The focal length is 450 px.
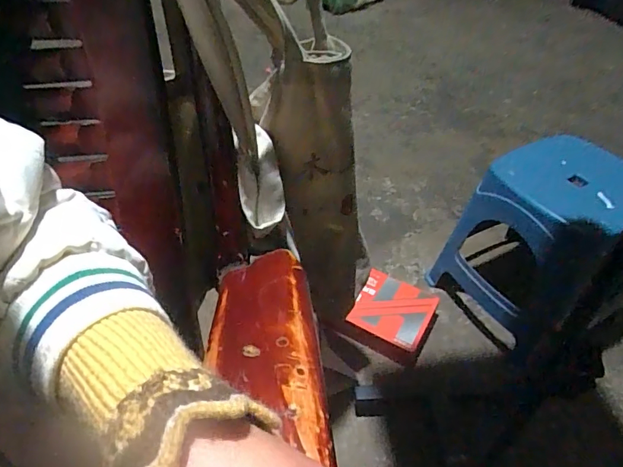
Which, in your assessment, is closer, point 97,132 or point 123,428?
point 123,428

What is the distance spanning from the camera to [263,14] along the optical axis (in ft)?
1.22

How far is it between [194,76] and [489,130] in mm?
1343

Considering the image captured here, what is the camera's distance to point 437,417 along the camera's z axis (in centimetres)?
78.4

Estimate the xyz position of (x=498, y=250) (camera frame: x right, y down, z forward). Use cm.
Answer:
(46.7, 4.2, 112.8)

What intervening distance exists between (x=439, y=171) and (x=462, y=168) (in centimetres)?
6.8

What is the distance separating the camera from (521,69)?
1.81 metres

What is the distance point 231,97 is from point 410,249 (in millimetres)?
806

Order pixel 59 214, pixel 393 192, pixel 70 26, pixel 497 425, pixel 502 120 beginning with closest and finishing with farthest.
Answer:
pixel 59 214 < pixel 70 26 < pixel 497 425 < pixel 393 192 < pixel 502 120

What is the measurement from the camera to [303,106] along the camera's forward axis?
0.46m

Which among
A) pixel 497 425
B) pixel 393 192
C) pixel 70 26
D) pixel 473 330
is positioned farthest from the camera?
pixel 393 192

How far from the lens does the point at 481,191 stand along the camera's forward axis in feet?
2.79

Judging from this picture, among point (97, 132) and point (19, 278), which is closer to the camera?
point (19, 278)

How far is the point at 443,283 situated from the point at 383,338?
228 mm

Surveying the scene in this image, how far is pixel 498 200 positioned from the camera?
0.82m

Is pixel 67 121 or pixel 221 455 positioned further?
pixel 67 121

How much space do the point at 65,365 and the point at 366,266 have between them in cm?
56.9

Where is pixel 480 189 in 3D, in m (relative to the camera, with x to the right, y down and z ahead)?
(0.318, -0.082, 0.850)

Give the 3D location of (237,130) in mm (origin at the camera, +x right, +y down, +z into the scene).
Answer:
(-68, -94, 413)

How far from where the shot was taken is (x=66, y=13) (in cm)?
37.8

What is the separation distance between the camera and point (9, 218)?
213mm

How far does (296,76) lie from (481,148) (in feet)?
3.79

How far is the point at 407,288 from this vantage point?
37.60 inches
